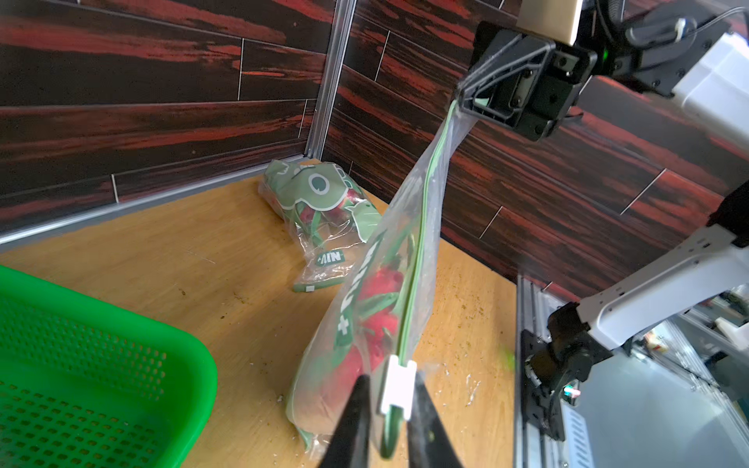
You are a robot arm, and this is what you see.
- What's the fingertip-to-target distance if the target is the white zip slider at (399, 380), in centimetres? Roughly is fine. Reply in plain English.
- Distance from the fingertips to the white zip slider at (399, 380): 1 cm.
